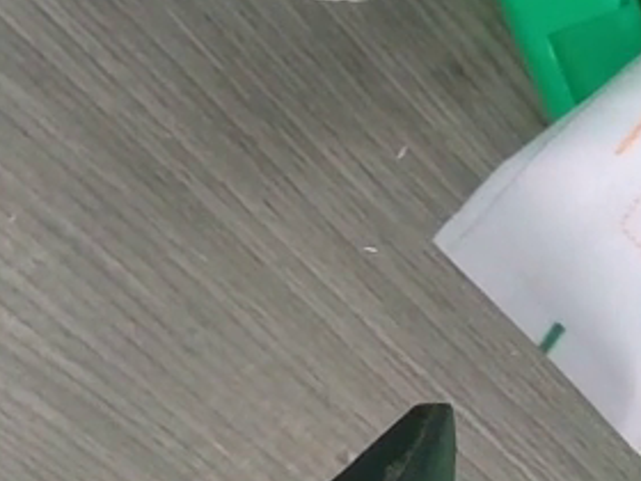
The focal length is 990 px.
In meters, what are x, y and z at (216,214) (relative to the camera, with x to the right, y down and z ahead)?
(-0.022, -0.006, 0.239)

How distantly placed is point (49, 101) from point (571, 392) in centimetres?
14.6

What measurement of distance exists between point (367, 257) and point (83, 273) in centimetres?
6.3

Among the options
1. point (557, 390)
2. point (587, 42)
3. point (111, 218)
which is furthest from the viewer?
point (557, 390)

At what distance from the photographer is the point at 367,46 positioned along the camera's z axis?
0.237 meters

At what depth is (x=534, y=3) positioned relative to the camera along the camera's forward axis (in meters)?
0.206

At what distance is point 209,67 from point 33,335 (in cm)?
7.0

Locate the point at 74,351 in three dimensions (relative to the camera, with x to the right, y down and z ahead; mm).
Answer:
(-53, 25, 239)

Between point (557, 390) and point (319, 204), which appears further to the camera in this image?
point (557, 390)

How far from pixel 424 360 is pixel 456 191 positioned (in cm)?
4.4

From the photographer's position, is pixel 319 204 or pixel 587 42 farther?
pixel 319 204

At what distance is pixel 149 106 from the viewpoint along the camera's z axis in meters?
0.232

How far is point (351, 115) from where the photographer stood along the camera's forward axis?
240 mm

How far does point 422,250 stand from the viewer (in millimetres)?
249

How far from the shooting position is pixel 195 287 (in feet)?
0.791

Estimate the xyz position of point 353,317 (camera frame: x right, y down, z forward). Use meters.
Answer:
(0.009, 0.019, 0.249)

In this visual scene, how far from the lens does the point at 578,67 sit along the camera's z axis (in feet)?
0.686

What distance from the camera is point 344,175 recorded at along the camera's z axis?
242 millimetres

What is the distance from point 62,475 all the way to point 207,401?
3.5 centimetres

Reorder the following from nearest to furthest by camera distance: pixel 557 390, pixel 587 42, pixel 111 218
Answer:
1. pixel 587 42
2. pixel 111 218
3. pixel 557 390

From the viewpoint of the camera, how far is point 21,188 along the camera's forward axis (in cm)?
23.1

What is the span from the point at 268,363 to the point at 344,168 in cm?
5.0
